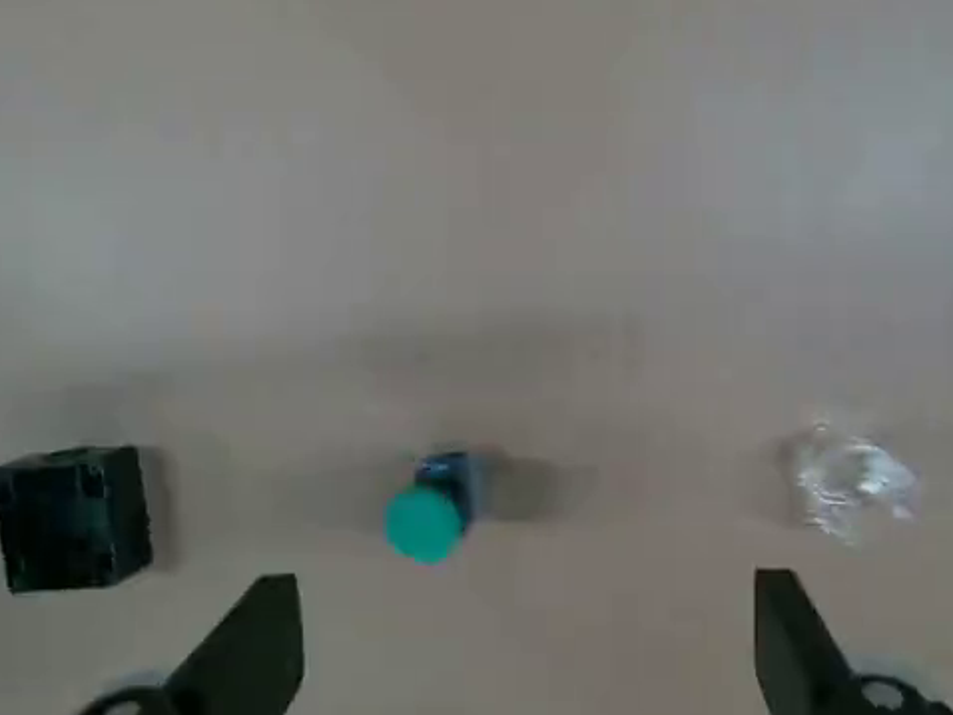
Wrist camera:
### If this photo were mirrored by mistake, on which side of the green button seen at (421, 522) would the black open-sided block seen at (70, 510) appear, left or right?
Right.

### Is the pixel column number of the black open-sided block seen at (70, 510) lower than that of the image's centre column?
Yes.

